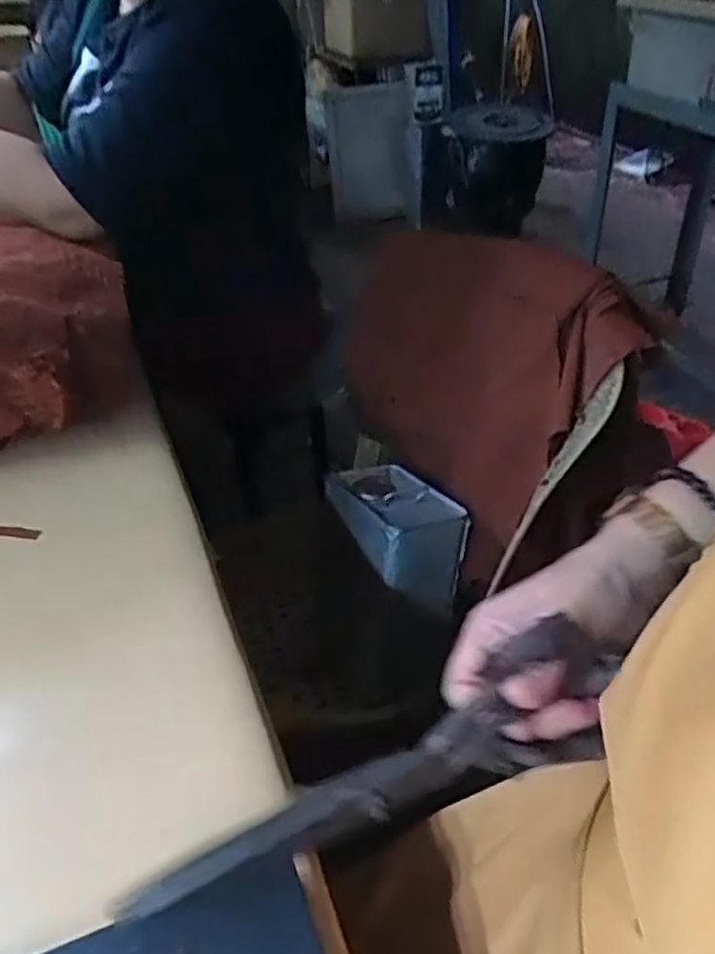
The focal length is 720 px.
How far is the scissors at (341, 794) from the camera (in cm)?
30.5
